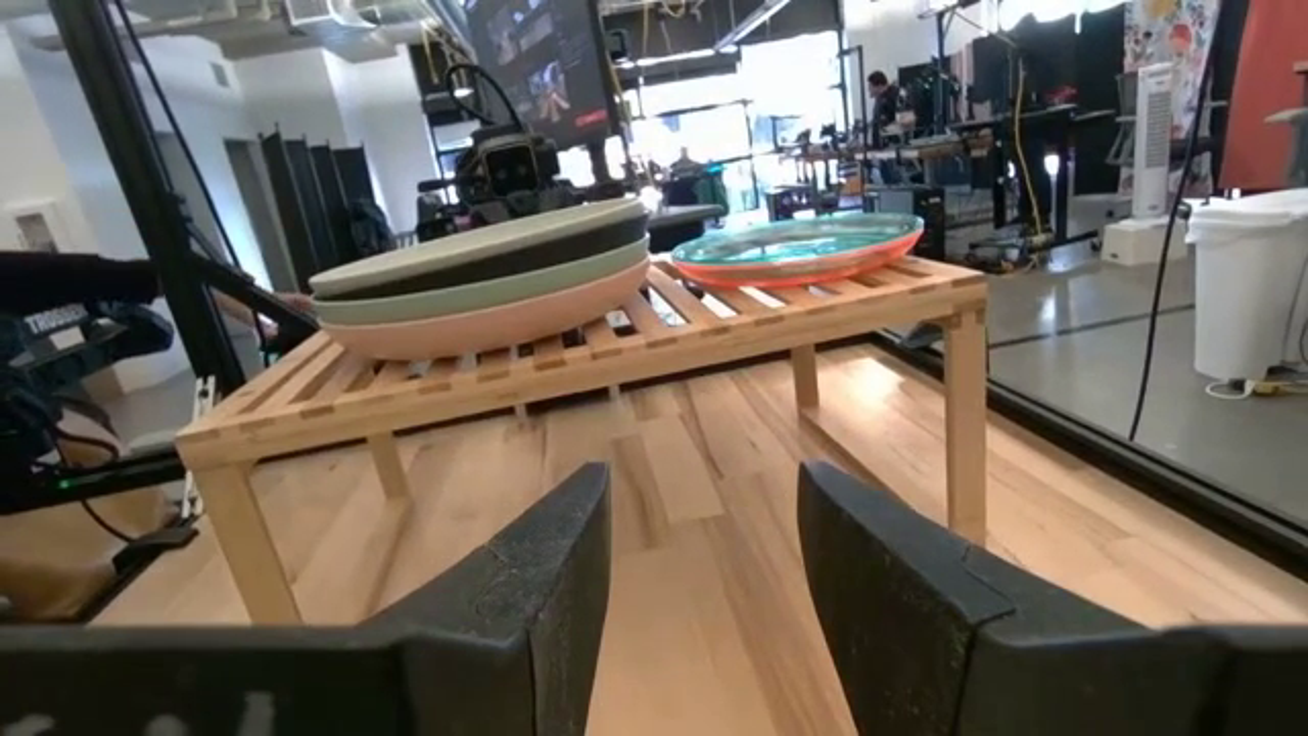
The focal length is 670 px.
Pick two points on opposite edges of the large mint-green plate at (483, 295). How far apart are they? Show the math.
True size ≈ 17.6 cm
Opposite edges: (321, 320), (643, 258)
Apparent size = √((643 − 321)² + (320 − 258)²) = 328 px
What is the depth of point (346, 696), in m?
0.04
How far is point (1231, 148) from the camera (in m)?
4.04
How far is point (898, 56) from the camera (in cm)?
500.7
